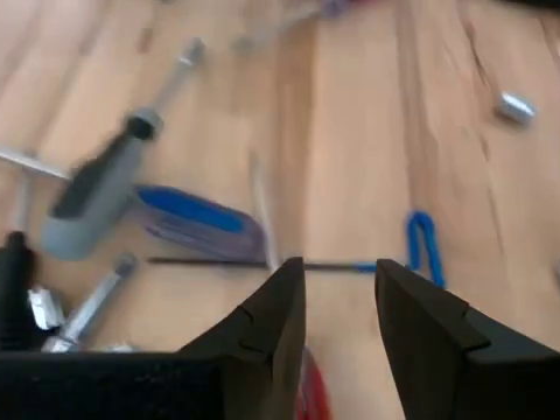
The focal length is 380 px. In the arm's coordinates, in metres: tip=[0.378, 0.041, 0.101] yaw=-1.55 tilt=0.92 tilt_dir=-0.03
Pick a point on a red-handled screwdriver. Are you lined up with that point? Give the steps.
Red-handled screwdriver: at (308, 391)
Going straight down, the gripper lands at: (311, 355)
Gap right in the picture ≈ -0.002 m
Gap up in the picture ≈ -0.018 m
Picture right, in the arm's axes = (cos(yaw), sin(yaw)) = (cos(-1.55), sin(-1.55)) = (0.021, -1.000)
Picture up, in the arm's axes = (-sin(yaw), cos(yaw)) = (1.000, 0.021)
Move = gap right * picture right + gap up * picture up = -0.002 * (0.021, -1.000) + (-0.018) * (1.000, 0.021) = (-0.018, 0.002) m
Goal = tip + move = (0.378, 0.041) + (-0.018, 0.002) = (0.360, 0.043) m
Length of the move = sqrt((-0.018)^2 + 0.002^2) = 0.018 m
Lined up (within 0.02 m)? 0.018 < 0.02, so yes
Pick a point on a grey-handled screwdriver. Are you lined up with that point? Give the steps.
Grey-handled screwdriver: at (104, 193)
Going straight down, the gripper lands at: (311, 355)
Gap right in the picture ≈ -0.105 m
Gap up in the picture ≈ 0.061 m
Picture right, in the arm's axes = (cos(yaw), sin(yaw)) = (cos(-1.55), sin(-1.55)) = (0.021, -1.000)
Picture up, in the arm's axes = (-sin(yaw), cos(yaw)) = (1.000, 0.021)
Move = gap right * picture right + gap up * picture up = -0.105 * (0.021, -1.000) + 0.061 * (1.000, 0.021) = (0.059, 0.106) m
Goal = tip + move = (0.378, 0.041) + (0.059, 0.106) = (0.437, 0.147) m
Length of the move = sqrt(0.059^2 + 0.106^2) = 0.121 m
Lined up (within 0.02 m)? 0.121 >= 0.02, so no
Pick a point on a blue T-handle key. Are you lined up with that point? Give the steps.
Blue T-handle key: at (429, 240)
Going straight down, the gripper lands at: (311, 355)
Gap right in the picture ≈ 0.073 m
Gap up in the picture ≈ 0.068 m
Picture right, in the arm's axes = (cos(yaw), sin(yaw)) = (cos(-1.55), sin(-1.55)) = (0.021, -1.000)
Picture up, in the arm's axes = (-sin(yaw), cos(yaw)) = (1.000, 0.021)
Move = gap right * picture right + gap up * picture up = 0.073 * (0.021, -1.000) + 0.068 * (1.000, 0.021) = (0.070, -0.072) m
Goal = tip + move = (0.378, 0.041) + (0.070, -0.072) = (0.448, -0.031) m
Length of the move = sqrt(0.070^2 + (-0.072)^2) = 0.100 m
Lined up (within 0.02 m)? 0.100 >= 0.02, so no
